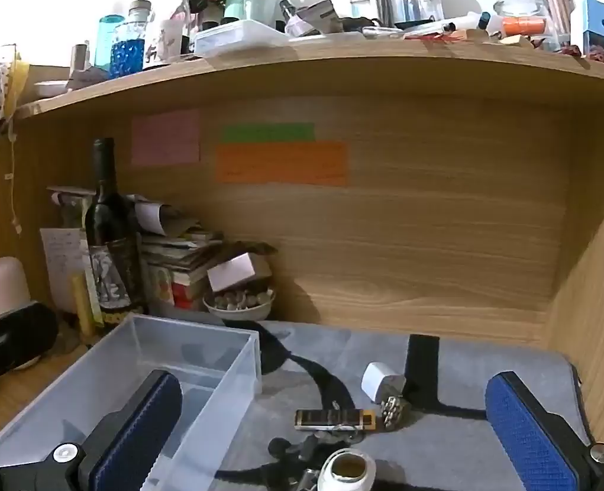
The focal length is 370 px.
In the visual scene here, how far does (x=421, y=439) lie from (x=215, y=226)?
44.3 centimetres

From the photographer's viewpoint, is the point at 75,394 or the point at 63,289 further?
the point at 63,289

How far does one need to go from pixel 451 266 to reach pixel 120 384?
461 millimetres

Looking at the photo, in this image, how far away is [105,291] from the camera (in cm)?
43.7

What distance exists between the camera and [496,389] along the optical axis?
9.2cm

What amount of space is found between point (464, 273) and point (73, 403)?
51.6 centimetres

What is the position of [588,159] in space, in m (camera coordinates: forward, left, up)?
(0.342, -0.349, 0.116)

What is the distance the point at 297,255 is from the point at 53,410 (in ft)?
1.32

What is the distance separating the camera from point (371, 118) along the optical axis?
0.48 m

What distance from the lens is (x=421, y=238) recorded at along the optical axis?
0.50 metres

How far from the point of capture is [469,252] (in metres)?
0.48

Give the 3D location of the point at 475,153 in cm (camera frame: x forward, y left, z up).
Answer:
(44.3, -23.1, 12.8)

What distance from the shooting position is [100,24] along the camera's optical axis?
43.2cm

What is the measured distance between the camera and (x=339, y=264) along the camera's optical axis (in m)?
0.54

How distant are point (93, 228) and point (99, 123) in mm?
301

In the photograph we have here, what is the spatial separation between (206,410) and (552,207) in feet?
1.61

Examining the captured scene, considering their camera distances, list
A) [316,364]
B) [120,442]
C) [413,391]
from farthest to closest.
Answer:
[316,364] → [413,391] → [120,442]

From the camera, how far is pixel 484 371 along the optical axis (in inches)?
15.13

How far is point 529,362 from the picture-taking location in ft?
1.22

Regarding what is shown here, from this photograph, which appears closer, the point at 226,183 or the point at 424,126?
the point at 424,126

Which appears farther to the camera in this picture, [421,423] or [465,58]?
[421,423]

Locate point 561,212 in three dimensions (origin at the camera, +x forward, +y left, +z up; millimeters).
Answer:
(418, -360, 55)

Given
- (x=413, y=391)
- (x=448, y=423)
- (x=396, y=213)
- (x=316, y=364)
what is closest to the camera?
(x=448, y=423)
